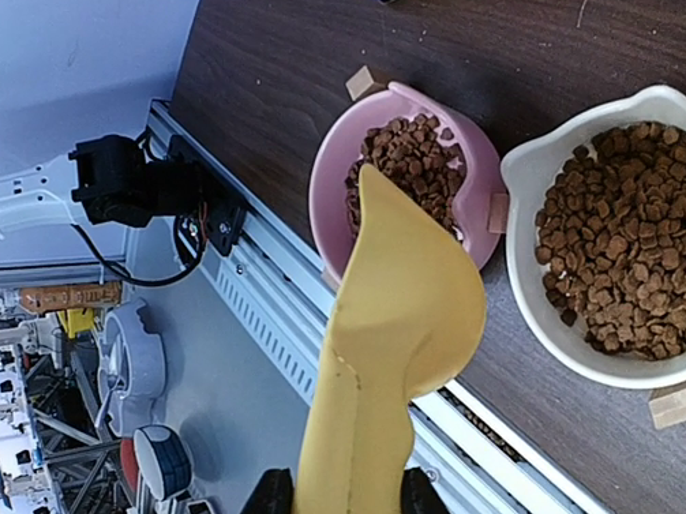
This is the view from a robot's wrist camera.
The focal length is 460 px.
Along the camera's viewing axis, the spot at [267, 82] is 16.9 inches out.
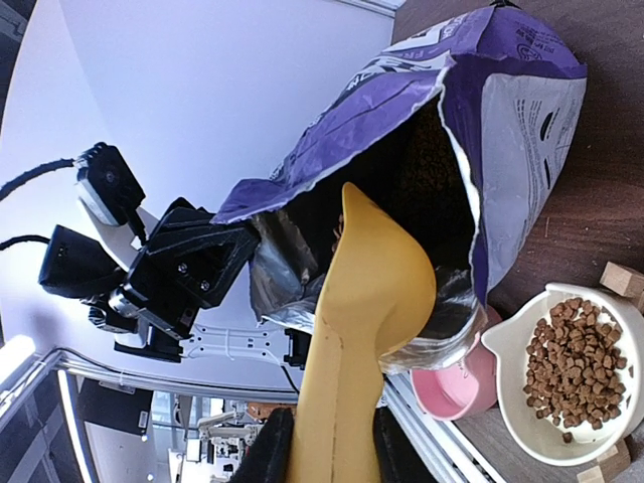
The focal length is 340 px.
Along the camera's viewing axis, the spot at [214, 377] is 30.8 inches out.
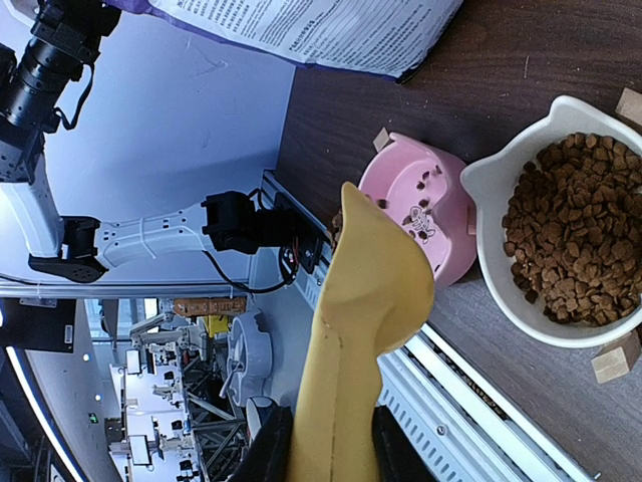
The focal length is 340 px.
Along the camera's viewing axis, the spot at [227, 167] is 27.1 inches out.
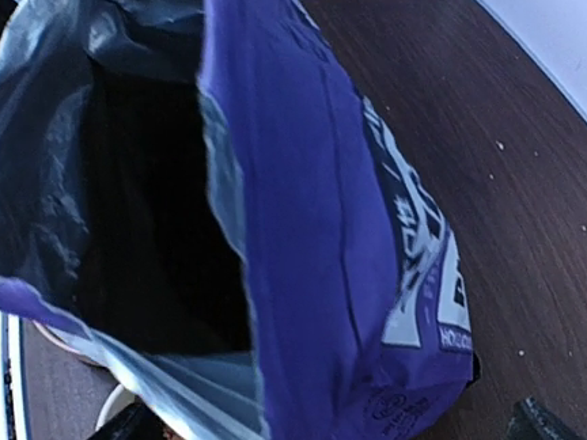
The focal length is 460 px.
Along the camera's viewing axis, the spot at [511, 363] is 13.9 inches out.
